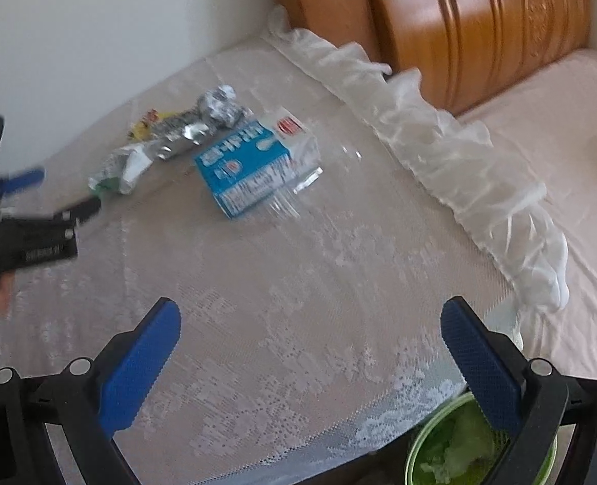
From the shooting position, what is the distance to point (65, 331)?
27.2cm

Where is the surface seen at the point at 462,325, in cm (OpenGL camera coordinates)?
(5.3, -2.9, -9.2)

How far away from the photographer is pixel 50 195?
40.7cm

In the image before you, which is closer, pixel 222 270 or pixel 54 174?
pixel 222 270

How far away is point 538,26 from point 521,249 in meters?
0.91

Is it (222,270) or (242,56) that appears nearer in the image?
(222,270)

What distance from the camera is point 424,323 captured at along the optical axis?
8.44 inches

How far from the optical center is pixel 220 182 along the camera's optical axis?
26.7 cm

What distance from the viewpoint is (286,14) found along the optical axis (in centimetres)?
44.9

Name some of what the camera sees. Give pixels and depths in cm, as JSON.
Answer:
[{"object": "carved wooden headboard", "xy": [455, 7], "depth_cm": 46.2}, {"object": "white ruffled cloth", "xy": [439, 141], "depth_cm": 28.0}]

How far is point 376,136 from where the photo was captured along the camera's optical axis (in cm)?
30.8

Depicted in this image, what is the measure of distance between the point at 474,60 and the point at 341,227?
0.63m

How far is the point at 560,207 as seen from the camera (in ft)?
1.74

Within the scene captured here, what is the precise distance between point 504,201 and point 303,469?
28.0cm

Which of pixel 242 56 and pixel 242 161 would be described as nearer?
pixel 242 161

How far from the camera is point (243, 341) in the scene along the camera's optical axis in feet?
0.78

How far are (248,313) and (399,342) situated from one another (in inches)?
4.65

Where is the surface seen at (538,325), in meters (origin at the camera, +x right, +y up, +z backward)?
(0.434, -0.166, -0.445)
